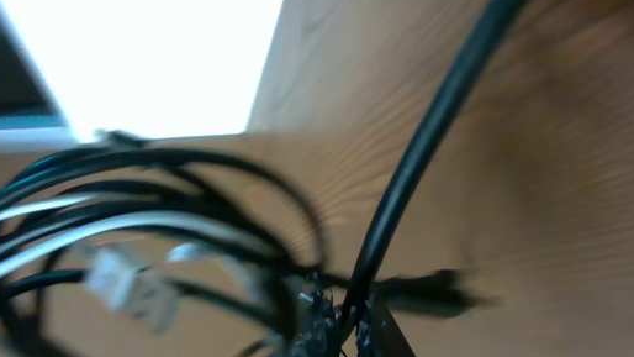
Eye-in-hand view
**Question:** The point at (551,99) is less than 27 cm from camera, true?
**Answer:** yep

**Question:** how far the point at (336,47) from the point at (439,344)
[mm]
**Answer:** Roughly 306 mm.

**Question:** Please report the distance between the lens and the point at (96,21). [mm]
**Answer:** Around 574 mm.

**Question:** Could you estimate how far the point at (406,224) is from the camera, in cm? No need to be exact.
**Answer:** Roughly 33 cm.

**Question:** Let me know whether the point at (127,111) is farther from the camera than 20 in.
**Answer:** yep

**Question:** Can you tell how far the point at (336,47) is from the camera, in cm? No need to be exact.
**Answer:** Roughly 43 cm.

